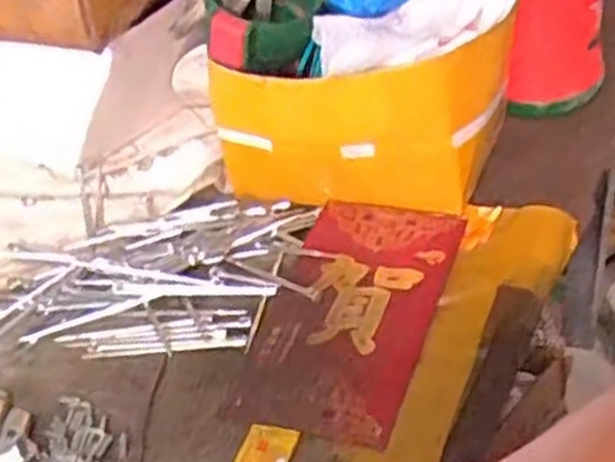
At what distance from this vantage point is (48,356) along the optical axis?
470mm

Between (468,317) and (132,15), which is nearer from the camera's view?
(468,317)

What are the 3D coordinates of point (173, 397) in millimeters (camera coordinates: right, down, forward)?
(-67, 84, 432)

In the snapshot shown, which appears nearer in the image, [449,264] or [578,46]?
[449,264]

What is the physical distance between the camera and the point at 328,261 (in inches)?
19.06

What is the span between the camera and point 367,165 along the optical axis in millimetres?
505

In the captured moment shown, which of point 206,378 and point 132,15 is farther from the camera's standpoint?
point 132,15

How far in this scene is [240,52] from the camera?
481 millimetres

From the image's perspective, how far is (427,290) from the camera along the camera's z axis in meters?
0.463

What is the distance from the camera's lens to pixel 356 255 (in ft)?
1.600

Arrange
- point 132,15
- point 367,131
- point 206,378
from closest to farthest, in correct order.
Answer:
1. point 206,378
2. point 367,131
3. point 132,15

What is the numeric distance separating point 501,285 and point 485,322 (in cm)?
2.8

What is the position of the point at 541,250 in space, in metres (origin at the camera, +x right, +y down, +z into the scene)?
(0.133, 0.011, 0.489)

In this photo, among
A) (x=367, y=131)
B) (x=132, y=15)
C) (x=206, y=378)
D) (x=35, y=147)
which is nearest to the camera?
(x=206, y=378)

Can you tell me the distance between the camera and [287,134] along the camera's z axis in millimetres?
509

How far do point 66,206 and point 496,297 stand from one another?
0.939 ft

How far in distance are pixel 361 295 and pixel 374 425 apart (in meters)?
0.085

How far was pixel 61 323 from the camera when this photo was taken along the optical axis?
48.4 centimetres

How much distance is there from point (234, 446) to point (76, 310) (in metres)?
0.139

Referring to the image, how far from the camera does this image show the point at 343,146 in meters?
0.498

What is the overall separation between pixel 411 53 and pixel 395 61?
14mm

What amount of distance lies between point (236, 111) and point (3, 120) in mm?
234

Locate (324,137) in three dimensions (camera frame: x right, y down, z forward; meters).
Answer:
(0.010, -0.052, 0.498)
